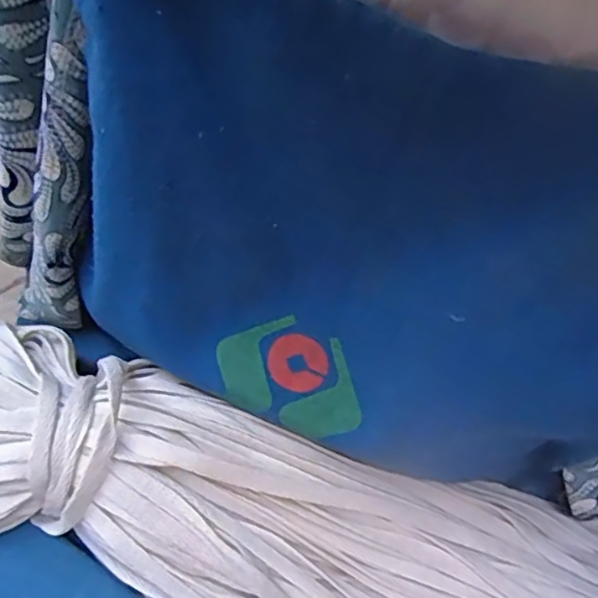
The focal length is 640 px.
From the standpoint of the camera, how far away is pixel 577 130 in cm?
18.2

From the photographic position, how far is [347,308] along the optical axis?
0.24 m

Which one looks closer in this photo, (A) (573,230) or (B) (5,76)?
(A) (573,230)

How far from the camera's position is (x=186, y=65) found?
0.641 feet

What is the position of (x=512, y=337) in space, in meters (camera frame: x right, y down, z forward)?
(0.069, 0.013, 0.212)

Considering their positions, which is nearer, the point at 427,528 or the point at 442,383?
the point at 442,383

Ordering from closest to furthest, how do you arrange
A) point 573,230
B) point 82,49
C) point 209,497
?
point 573,230, point 82,49, point 209,497

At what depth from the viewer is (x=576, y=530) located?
0.31 metres

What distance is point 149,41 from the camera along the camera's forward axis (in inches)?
7.52

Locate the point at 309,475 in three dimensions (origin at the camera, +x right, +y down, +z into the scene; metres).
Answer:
(0.004, 0.077, 0.275)

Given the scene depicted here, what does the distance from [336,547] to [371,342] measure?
3.65 inches

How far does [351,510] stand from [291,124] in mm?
162

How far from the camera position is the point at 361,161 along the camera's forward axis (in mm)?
205

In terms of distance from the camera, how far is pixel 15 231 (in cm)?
29.4

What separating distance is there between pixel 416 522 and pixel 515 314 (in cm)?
11.6

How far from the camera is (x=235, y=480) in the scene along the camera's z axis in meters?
0.26

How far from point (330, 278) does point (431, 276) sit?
3.8 cm

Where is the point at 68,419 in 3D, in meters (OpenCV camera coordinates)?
(-0.098, 0.051, 0.261)

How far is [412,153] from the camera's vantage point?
20.0 cm

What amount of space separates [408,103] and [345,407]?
12.4cm

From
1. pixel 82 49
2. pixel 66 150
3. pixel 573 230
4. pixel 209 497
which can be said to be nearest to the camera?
pixel 573 230

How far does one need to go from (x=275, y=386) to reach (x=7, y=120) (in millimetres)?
150

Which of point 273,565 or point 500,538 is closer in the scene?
point 273,565
